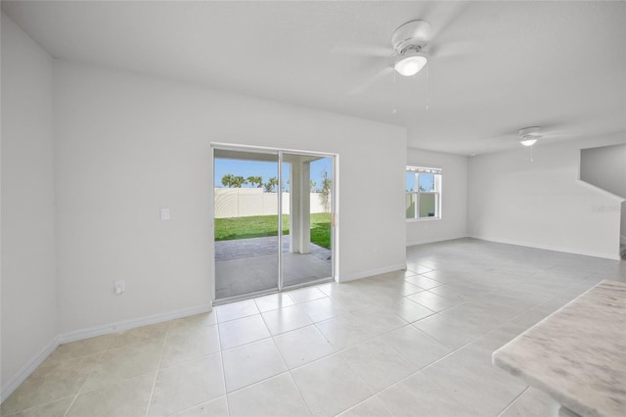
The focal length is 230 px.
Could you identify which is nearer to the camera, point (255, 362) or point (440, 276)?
point (255, 362)

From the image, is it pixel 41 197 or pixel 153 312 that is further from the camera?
pixel 153 312

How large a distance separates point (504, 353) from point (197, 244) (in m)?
2.83

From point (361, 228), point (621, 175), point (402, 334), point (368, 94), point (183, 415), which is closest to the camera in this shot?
point (183, 415)

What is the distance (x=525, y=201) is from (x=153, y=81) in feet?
27.7

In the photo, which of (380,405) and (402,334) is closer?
(380,405)

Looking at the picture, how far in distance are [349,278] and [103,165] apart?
3.45m

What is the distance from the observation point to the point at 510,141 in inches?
212

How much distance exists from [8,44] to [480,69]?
4028 mm

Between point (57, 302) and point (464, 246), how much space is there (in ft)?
25.4

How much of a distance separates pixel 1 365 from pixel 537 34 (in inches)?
184

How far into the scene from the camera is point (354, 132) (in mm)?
3744

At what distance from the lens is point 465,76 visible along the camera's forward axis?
2.50m

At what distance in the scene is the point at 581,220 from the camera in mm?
5320

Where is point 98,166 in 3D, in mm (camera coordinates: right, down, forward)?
(-2128, -412, 2268)

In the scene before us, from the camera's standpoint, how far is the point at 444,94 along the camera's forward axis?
2.96 meters

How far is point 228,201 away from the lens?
3109 millimetres

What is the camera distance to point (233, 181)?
3.13 metres

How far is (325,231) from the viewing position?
431 centimetres

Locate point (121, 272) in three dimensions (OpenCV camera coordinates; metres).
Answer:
(-1.99, 0.67, 2.38)

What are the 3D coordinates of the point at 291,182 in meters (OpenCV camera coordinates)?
(-0.39, -0.48, 4.21)

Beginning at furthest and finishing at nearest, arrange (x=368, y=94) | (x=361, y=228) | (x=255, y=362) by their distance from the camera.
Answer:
(x=361, y=228)
(x=368, y=94)
(x=255, y=362)

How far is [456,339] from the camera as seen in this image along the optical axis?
222 centimetres
